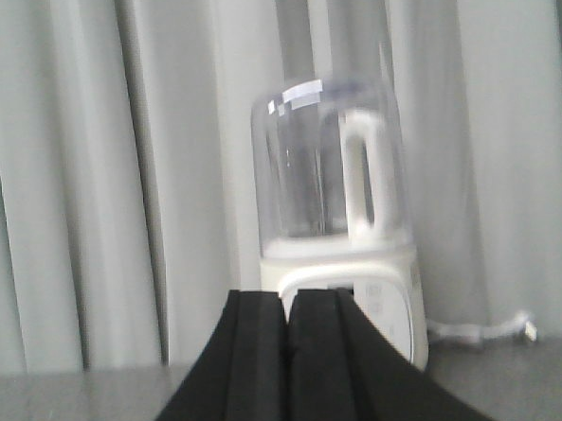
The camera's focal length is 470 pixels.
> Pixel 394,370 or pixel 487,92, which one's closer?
Pixel 394,370.
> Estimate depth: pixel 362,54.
~725 mm.
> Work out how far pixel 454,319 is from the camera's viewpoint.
~706 mm.
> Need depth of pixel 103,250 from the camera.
~763 mm.
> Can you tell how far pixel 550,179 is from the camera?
~681 mm.
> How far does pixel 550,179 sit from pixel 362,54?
~331 mm.
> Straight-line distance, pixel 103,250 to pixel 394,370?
~747 mm.
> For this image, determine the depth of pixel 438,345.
~685 mm.
